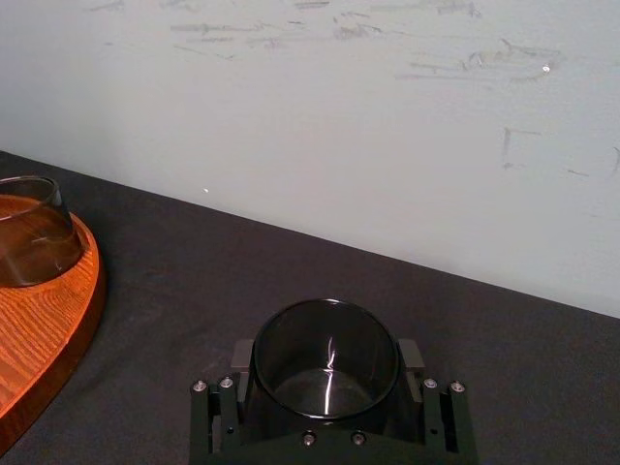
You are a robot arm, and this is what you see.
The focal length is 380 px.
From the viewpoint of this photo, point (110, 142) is 40.9 centimeters away.
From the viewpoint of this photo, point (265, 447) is 12.2 centimeters away.
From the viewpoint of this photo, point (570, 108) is 22.7 centimeters away.
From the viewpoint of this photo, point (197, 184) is 38.9 centimeters away.
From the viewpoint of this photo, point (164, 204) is 40.2 centimeters away.
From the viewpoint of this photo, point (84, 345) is 24.4 centimeters away.
